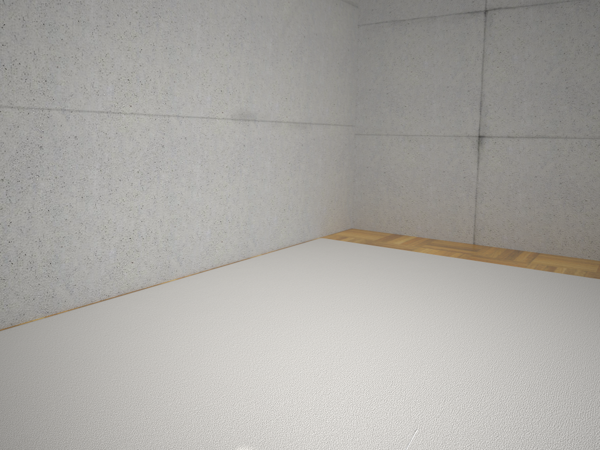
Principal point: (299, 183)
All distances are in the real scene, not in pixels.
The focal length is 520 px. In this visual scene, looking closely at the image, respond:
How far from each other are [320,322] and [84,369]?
127 cm

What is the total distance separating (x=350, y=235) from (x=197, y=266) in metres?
2.11

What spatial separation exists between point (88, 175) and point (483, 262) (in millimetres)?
3252

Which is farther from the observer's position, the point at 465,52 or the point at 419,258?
the point at 465,52

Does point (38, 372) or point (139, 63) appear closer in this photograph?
point (38, 372)

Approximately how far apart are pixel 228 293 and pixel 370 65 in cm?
333

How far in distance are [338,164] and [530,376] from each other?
355cm

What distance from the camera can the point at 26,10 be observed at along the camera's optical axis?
9.10ft

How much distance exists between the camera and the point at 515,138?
4.97 metres

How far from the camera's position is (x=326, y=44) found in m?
5.30

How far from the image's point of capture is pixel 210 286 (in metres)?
3.62

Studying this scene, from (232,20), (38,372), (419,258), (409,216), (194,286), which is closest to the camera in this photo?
(38,372)

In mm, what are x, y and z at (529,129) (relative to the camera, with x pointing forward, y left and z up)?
(4891, -2171, 508)

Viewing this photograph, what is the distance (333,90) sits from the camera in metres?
5.47

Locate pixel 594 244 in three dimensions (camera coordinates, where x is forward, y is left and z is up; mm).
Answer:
(4656, -2647, -544)

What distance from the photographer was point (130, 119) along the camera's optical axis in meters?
3.37

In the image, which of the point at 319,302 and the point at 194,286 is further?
the point at 194,286

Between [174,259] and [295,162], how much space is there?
1.68m

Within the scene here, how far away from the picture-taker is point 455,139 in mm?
5291

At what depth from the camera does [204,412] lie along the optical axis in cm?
199

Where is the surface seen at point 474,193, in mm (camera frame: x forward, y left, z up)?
(5218, -1762, -102)

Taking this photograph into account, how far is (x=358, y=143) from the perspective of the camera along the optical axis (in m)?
5.91

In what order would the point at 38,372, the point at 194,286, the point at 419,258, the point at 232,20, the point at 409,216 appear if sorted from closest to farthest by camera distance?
1. the point at 38,372
2. the point at 194,286
3. the point at 232,20
4. the point at 419,258
5. the point at 409,216
